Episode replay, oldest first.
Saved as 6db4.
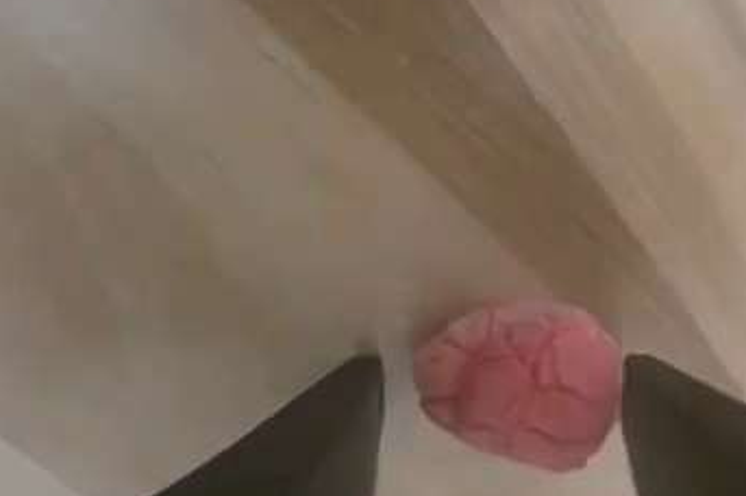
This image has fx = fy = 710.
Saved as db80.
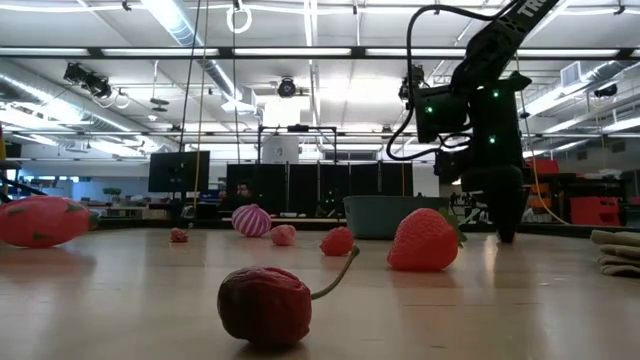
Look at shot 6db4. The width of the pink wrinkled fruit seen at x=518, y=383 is 0.028m.
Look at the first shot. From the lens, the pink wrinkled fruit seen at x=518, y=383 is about 0.095m away.
